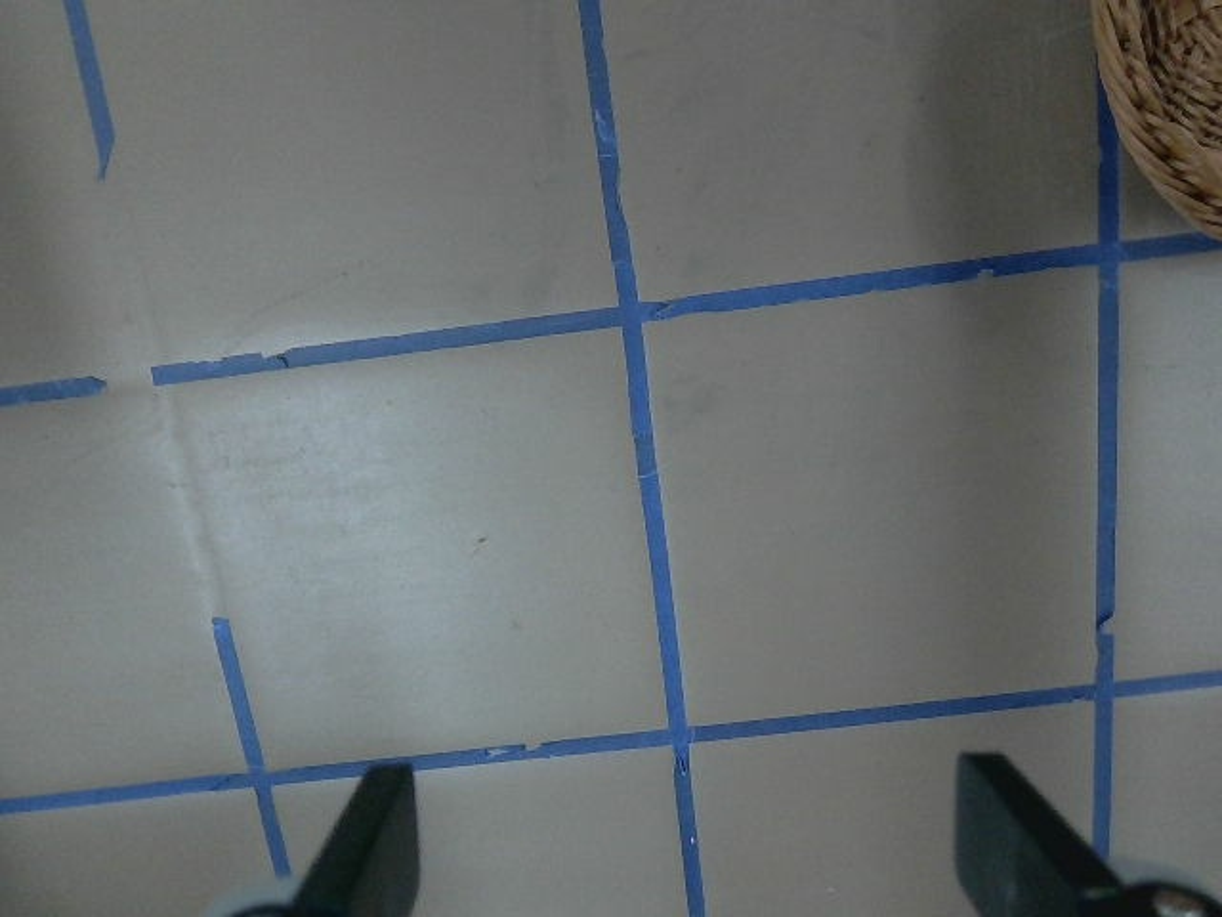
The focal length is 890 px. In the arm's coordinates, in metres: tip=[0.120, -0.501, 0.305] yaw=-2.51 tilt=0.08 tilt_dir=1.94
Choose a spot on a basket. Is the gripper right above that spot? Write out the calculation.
Basket: pixel (1159, 46)
Spot straight below the gripper: (653, 469)
Offset right in the image ≈ 0.229 m
Offset up in the image ≈ 0.192 m
Image right, in the arm's axes = (cos(yaw), sin(yaw)) = (cos(-2.51), sin(-2.51)) = (-0.807, -0.590)
Image up, in the arm's axes = (-sin(yaw), cos(yaw)) = (0.590, -0.807)
Move = offset right × image right + offset up × image up = 0.229 × (-0.807, -0.590) + 0.192 × (0.590, -0.807) = (-0.072, -0.290) m
Goal = tip + move = (0.120, -0.501) + (-0.072, -0.290) = (0.048, -0.791) m
Distance to move = √((-0.072)² + (-0.290)²) = 0.299 m
Lined up (within 0.02 m)? 0.299 ≥ 0.02, so no
